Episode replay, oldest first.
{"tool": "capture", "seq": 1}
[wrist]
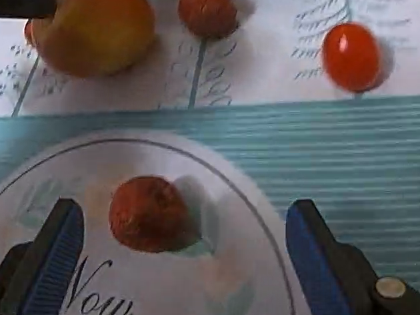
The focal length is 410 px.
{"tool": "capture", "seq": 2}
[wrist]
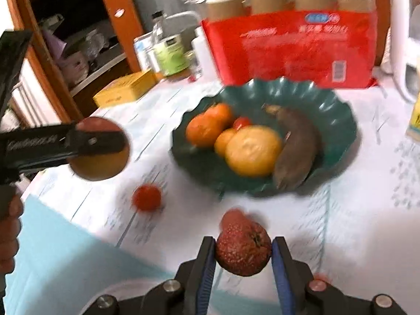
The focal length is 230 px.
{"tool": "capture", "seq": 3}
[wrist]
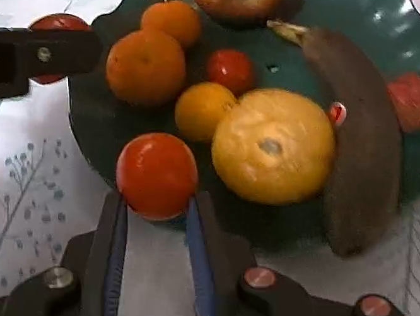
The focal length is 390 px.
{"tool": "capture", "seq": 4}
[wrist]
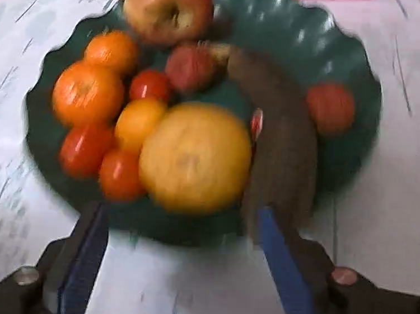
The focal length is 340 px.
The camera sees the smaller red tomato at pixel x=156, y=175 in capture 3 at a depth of 4 in.
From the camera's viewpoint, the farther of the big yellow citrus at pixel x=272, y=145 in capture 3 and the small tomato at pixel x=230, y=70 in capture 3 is the small tomato.
